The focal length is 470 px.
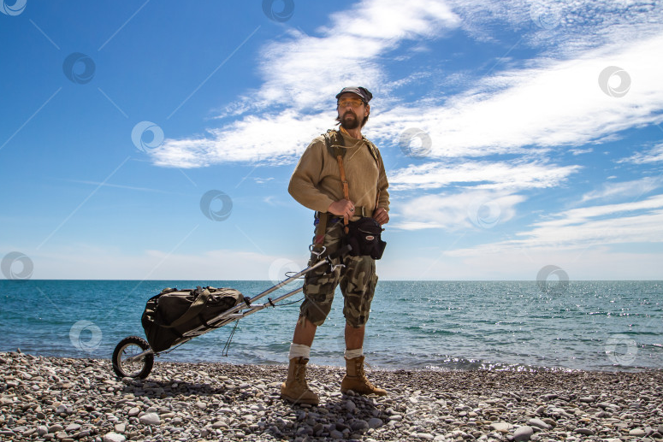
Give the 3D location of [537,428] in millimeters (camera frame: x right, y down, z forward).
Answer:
(1733, 1747, 3912)

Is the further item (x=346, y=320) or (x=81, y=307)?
(x=81, y=307)

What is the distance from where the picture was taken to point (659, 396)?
536 cm

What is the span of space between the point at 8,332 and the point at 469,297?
54.4 metres

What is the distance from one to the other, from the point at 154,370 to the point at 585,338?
1599 centimetres

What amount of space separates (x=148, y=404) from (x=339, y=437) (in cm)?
188

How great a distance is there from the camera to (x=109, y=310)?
37.4 metres

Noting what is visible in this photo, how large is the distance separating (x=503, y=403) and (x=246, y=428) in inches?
105

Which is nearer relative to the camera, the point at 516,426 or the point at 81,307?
the point at 516,426

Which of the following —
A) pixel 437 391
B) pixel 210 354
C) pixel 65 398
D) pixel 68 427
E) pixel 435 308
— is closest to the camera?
pixel 68 427

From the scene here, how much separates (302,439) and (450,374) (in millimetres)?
4897

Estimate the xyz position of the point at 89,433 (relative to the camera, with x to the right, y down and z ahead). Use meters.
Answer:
(-1.89, 1.65, 3.64)

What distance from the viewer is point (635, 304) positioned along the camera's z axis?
46784 millimetres

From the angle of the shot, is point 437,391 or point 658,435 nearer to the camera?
point 658,435

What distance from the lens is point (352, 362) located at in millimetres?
4873

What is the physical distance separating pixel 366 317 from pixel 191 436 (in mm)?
1946

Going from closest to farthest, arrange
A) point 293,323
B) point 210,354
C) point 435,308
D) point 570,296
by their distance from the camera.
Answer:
point 210,354
point 293,323
point 435,308
point 570,296

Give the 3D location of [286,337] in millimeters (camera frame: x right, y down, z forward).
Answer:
(-1501, 3860, 15488)

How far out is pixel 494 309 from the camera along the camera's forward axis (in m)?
36.8

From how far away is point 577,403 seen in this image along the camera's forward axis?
4799 millimetres

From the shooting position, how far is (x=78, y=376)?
540 centimetres

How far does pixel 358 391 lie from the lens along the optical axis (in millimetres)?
4915

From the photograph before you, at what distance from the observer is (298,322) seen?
4.60 meters
